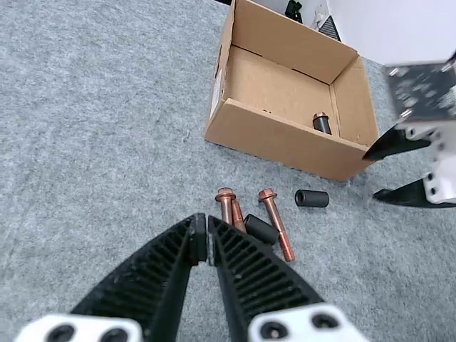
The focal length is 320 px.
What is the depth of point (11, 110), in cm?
32.2
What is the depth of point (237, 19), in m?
0.43
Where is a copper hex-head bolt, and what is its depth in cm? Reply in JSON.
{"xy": [266, 196], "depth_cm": 33.0}
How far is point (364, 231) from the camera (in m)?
0.36
